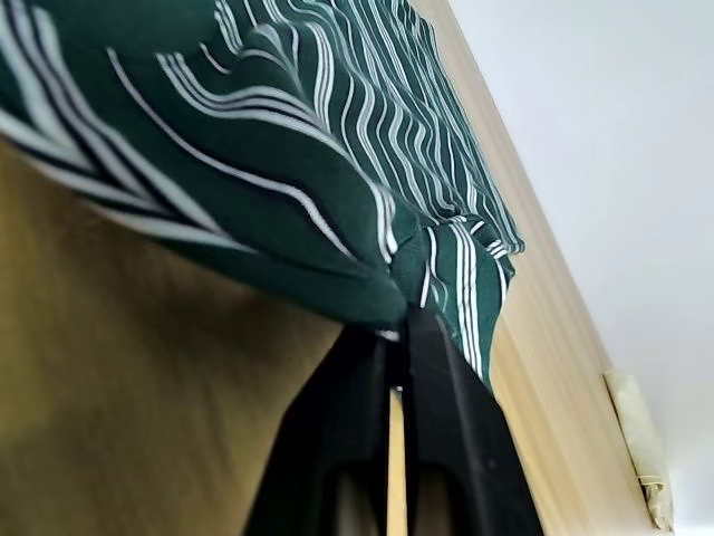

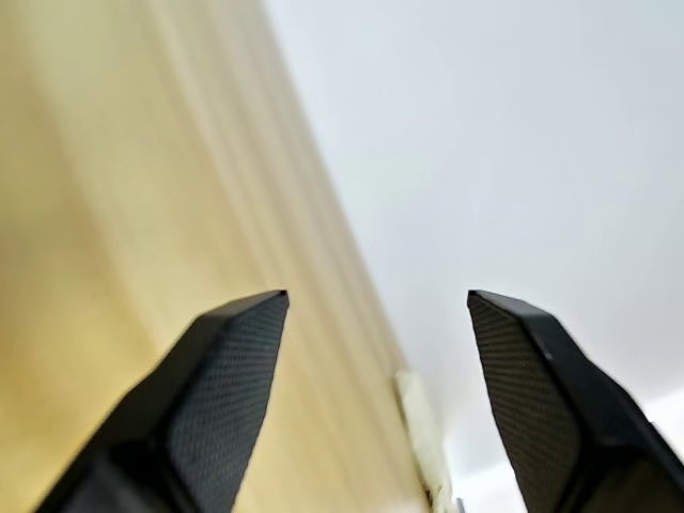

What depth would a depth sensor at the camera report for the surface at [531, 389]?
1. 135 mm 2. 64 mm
2
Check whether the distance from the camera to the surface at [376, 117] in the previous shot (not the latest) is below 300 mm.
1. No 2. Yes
2
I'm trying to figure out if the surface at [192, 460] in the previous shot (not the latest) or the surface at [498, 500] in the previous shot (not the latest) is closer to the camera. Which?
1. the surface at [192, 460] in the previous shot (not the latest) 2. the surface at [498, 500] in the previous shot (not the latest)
2
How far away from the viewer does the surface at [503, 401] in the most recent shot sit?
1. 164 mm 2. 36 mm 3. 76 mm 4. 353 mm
3
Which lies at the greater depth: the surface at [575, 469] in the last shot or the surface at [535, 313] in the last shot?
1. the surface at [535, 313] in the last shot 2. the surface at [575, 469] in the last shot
1
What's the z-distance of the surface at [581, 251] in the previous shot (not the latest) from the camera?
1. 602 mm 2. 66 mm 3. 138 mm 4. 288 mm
1
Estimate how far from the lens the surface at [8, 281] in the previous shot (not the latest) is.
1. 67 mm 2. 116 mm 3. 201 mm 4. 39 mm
1
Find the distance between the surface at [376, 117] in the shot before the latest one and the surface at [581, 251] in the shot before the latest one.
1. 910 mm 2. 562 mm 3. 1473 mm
2
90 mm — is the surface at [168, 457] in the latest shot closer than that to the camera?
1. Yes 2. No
1
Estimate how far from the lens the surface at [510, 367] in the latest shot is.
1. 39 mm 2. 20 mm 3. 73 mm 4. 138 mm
3
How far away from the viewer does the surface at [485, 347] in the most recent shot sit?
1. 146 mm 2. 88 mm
2
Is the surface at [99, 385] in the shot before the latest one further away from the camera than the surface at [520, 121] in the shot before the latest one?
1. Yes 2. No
2
